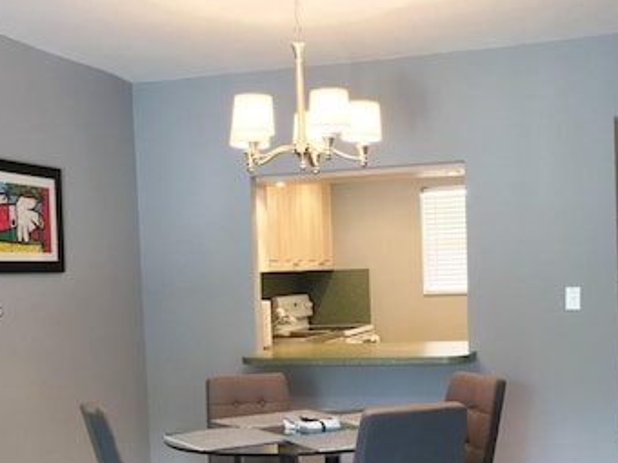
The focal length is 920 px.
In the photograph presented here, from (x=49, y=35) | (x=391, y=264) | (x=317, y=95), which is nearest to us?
(x=317, y=95)

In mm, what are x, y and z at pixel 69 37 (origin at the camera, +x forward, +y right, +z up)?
(4313, -1083, 877)

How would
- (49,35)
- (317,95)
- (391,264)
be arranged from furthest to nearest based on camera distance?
(391,264)
(49,35)
(317,95)

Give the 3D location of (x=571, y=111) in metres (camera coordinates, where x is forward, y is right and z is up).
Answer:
(4.60, 1.32, 0.60)

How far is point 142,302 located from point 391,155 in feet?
5.41

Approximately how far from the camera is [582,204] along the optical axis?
4.56 metres

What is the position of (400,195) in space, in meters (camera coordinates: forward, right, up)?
(7.69, 0.77, 0.30)

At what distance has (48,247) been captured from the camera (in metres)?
4.42

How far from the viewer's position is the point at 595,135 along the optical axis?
4554 millimetres

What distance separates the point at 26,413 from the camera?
13.8 ft

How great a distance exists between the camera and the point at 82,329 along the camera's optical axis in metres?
4.67

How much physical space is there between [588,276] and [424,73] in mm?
1348

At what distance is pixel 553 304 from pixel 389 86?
142 centimetres

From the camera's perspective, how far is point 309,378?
198 inches

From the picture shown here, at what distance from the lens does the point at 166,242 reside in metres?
5.24

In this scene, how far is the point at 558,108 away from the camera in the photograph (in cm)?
462

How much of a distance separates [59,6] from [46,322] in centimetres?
147

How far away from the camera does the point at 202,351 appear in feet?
16.9

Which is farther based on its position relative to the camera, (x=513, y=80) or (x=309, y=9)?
(x=513, y=80)

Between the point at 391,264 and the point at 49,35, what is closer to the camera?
the point at 49,35

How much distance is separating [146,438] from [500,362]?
206cm

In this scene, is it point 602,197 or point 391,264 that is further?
point 391,264

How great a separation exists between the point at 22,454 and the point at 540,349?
2566 mm
